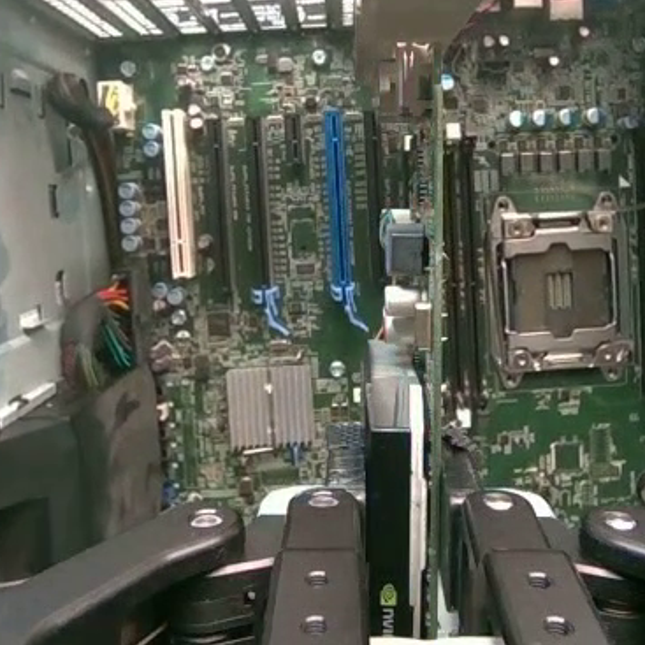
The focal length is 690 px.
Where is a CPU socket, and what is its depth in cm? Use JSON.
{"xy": [556, 260], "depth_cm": 36.9}
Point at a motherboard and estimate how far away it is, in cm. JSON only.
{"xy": [290, 208], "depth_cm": 36.6}
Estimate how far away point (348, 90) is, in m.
0.36
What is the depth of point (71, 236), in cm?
32.0
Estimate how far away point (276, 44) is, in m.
0.36
